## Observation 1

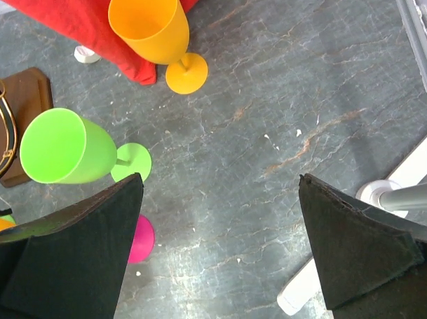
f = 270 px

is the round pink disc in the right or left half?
Left
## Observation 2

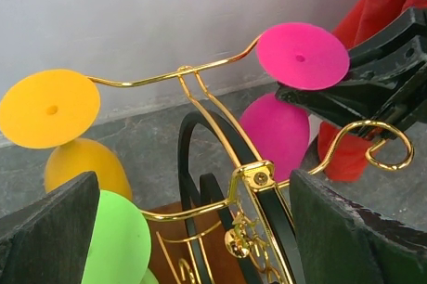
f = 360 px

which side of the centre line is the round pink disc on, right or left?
Right
